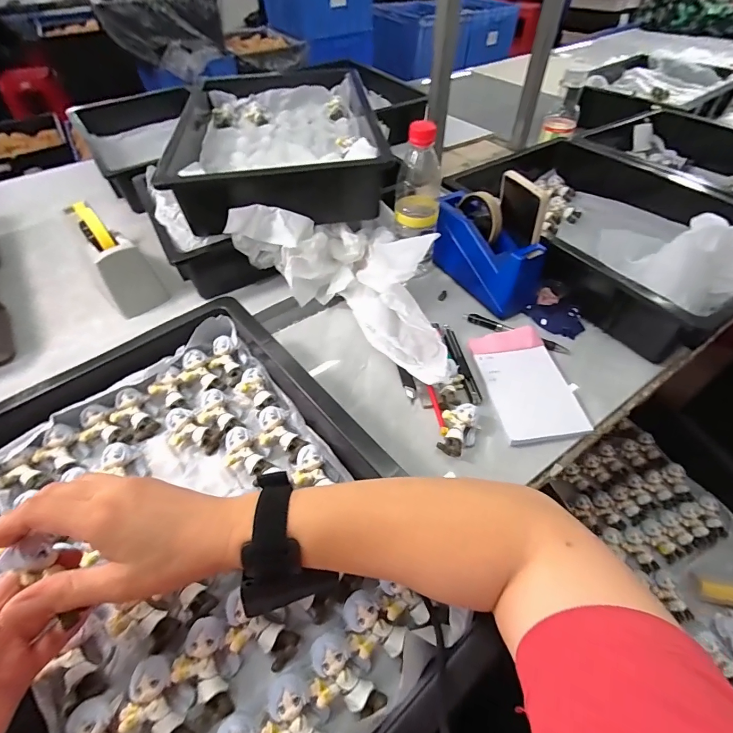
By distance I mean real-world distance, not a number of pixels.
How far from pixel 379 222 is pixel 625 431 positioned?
1.879 feet

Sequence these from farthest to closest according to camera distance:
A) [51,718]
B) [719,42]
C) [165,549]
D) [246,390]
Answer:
[719,42]
[246,390]
[51,718]
[165,549]

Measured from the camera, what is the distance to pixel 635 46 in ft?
5.216

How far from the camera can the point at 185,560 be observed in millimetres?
225

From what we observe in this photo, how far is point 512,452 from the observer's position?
0.417 m

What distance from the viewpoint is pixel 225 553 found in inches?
9.08

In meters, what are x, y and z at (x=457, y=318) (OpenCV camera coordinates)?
(0.130, -0.068, 0.546)

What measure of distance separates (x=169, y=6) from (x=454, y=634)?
7.641ft

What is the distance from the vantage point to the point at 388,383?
481 millimetres

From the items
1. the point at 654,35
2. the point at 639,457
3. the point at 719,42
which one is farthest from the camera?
the point at 654,35

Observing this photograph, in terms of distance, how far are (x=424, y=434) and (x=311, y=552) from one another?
22.6 cm

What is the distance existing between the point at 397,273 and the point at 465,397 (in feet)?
0.570

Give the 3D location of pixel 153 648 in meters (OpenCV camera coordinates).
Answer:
(-0.163, 0.216, 0.294)

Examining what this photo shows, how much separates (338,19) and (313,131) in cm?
185.0

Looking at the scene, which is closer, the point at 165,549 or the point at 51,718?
the point at 165,549

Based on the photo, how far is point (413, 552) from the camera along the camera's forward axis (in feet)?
0.768

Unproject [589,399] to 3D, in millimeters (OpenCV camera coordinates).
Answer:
(267, 39, 458)

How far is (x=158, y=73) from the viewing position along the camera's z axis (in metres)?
1.818

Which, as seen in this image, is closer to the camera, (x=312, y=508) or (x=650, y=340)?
(x=312, y=508)

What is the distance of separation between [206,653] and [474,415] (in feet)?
1.036

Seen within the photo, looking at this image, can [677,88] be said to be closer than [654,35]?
Yes

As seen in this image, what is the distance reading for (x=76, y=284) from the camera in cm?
64.8

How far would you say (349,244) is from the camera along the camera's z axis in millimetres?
549
